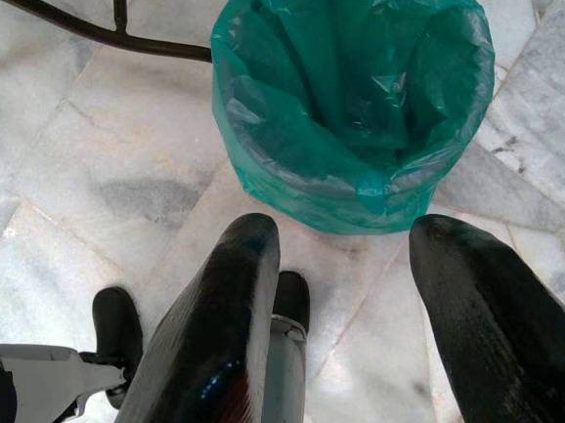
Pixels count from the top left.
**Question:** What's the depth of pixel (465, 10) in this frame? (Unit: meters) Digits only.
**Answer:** 0.373

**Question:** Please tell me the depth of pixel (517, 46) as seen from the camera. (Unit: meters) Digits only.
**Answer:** 0.666

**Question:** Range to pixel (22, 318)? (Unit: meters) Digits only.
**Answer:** 0.679

